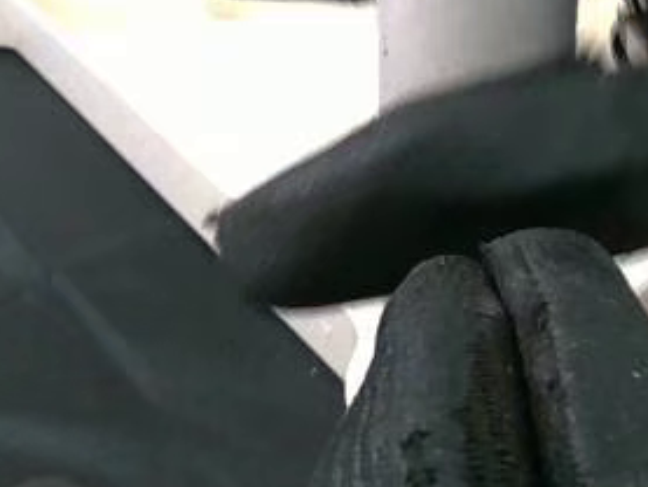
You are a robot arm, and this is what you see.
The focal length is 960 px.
- How far is the spot at pixel 450,129 from where the picture was taken in m?
- 0.11 m.
- Camera distance of the spot at pixel 480,413 in m?
- 0.07 m.
- How much distance separates the camera from the spot at pixel 125,40 in m?
- 0.40 m.
- Order the spot at pixel 359,469 and the spot at pixel 298,249 by distance to the camera: which is closest?
- The spot at pixel 359,469.
- If I drew a straight line from the spot at pixel 480,413 to the spot at pixel 450,129, how long would it be in m?
- 0.05 m.
- what depth is the spot at pixel 611,134 at
Use m.
- 0.11 m.
- Along the viewing direction, how far away is the spot at pixel 387,134 in m?
- 0.11 m.
